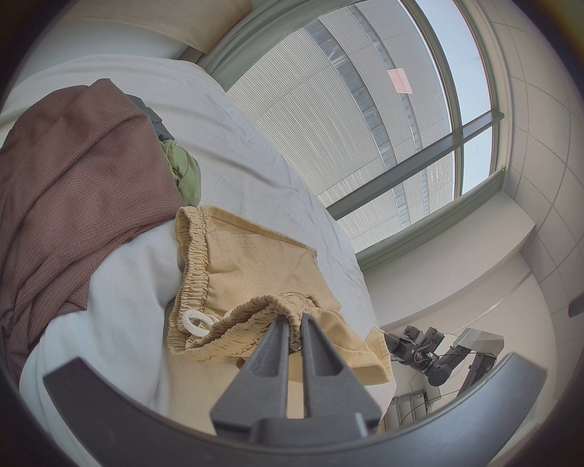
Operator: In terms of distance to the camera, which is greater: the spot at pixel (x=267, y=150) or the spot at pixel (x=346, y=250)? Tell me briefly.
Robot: The spot at pixel (x=346, y=250) is the farther one.
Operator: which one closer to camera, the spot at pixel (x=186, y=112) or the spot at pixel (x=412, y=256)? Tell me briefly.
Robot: The spot at pixel (x=186, y=112) is the nearer one.
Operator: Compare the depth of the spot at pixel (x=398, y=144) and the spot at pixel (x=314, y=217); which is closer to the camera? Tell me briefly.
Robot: The spot at pixel (x=314, y=217) sits closer.
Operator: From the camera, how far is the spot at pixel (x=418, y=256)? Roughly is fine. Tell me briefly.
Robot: I'd estimate 163 cm.
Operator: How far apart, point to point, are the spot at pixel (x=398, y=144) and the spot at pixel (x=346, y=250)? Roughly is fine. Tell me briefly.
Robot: Around 105 cm, point to point.
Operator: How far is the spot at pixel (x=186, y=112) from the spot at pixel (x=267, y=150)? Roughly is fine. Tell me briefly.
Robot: I get 48 cm.
